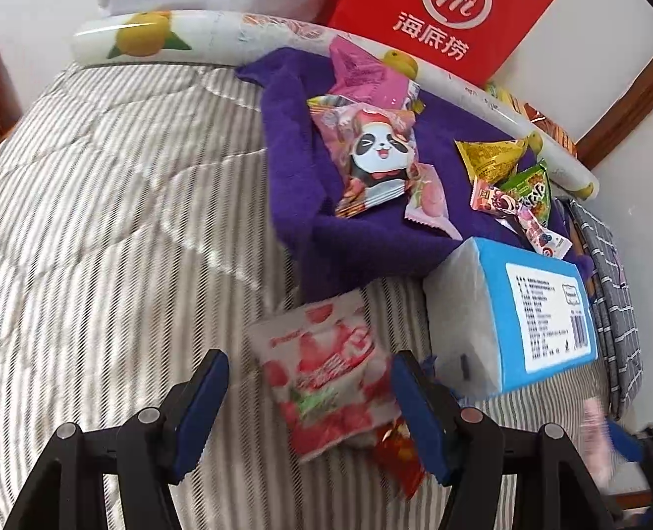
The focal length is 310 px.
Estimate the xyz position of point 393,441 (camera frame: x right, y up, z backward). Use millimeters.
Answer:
(33, -83, -124)

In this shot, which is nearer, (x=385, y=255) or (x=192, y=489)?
(x=192, y=489)

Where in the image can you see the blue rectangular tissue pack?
(543, 317)

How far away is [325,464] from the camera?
0.13 meters

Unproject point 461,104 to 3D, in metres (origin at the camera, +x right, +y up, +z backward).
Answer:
(0.160, 0.188, -0.296)

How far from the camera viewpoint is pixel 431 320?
18.6 cm

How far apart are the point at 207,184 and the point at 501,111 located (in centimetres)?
35.9

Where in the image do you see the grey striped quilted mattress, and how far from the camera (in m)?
[92,230], 0.139 m

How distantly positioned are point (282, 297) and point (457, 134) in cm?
28.7

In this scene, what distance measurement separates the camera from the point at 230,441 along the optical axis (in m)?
0.12

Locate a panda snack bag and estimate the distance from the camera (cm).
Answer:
[375, 156], 17.1 cm

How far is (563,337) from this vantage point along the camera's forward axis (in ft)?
0.50

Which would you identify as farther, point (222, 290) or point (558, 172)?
point (558, 172)

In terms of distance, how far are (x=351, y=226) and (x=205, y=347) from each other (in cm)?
9.3

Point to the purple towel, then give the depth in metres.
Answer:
(296,171), 0.151 metres

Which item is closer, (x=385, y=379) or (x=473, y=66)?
(x=385, y=379)

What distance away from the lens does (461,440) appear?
2.63 inches

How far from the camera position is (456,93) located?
28.3 centimetres

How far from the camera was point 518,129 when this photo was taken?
0.33 m

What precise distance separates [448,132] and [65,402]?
15.92 inches

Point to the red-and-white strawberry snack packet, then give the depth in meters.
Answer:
[330, 374], 0.134 meters

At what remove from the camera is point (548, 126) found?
43.6 centimetres
